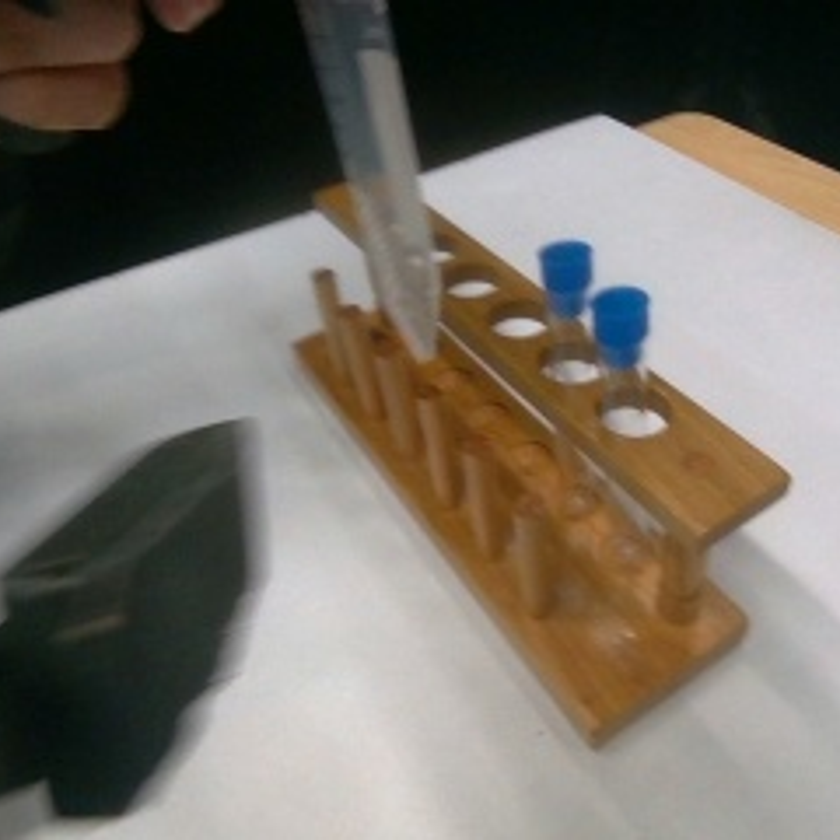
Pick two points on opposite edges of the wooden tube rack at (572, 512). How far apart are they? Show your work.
Actual size ≈ 15.3 cm
Opposite edges: (450, 296), (720, 653)
Size in the image = √((720 - 450)² + (653 - 296)²) = 448 px
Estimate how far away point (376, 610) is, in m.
0.283
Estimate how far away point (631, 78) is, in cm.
147.6
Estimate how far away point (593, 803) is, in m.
0.230
